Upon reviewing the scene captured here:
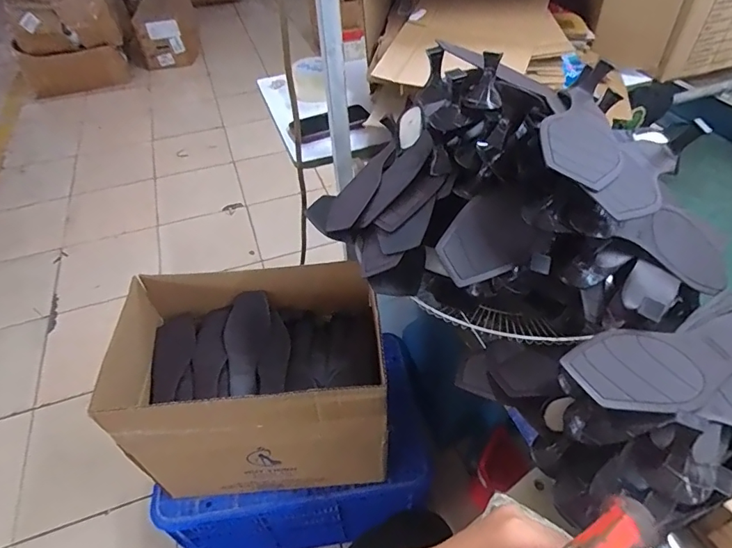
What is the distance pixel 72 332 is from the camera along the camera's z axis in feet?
5.292

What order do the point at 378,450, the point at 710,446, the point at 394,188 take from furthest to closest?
the point at 378,450 > the point at 394,188 > the point at 710,446

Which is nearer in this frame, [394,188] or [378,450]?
[394,188]

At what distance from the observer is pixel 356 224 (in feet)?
1.930

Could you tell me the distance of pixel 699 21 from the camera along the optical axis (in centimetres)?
90.9

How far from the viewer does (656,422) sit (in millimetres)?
390

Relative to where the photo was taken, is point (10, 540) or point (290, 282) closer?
point (290, 282)

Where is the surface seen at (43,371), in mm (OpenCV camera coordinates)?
(-1095, 330, 1538)

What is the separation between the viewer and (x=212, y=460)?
0.815m

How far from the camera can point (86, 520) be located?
3.917ft

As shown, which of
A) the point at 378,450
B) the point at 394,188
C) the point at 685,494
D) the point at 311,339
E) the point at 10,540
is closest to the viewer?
the point at 685,494

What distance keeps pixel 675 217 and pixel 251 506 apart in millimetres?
899

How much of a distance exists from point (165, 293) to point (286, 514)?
529 mm

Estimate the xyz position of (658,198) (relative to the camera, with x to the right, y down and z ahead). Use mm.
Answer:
(273, -70, 422)

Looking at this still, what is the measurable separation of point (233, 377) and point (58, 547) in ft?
2.672

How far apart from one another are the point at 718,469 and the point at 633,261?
0.695ft

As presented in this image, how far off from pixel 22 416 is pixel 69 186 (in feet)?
3.633

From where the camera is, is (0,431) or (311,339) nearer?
(311,339)

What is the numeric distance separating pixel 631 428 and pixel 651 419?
0.018 m

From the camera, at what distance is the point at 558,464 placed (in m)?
0.460

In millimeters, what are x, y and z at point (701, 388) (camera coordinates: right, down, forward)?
(292, 100, 394)

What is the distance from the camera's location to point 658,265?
0.486m

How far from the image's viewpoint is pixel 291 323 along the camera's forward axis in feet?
3.089
